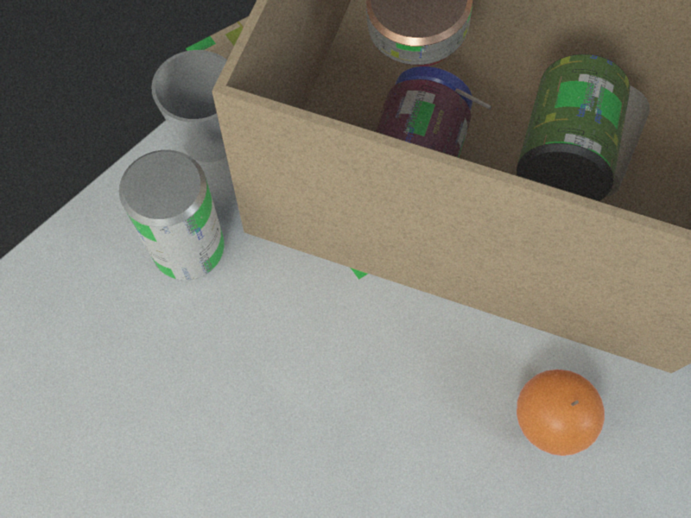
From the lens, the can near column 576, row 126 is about 54 cm away.
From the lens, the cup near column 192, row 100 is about 68 cm away.
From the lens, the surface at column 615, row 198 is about 69 cm away.
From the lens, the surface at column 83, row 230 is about 66 cm away.
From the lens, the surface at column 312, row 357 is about 62 cm away.
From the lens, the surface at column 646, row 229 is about 44 cm away.
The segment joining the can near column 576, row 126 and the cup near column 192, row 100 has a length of 35 cm.
